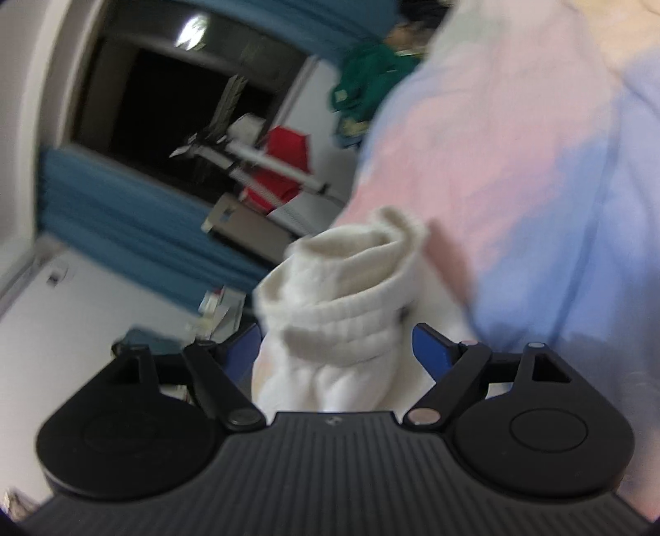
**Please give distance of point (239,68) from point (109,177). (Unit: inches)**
Roughly 43.0 in in a straight line.

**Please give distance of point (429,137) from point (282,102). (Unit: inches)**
Roughly 55.8 in in a straight line.

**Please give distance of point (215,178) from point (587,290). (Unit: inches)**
Roughly 89.2 in in a straight line.

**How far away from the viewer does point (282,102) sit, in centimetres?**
Looks like 154.2 cm.

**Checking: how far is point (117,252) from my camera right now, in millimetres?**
It's about 1862 mm away.

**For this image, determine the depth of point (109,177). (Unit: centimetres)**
The depth is 156.8 cm.

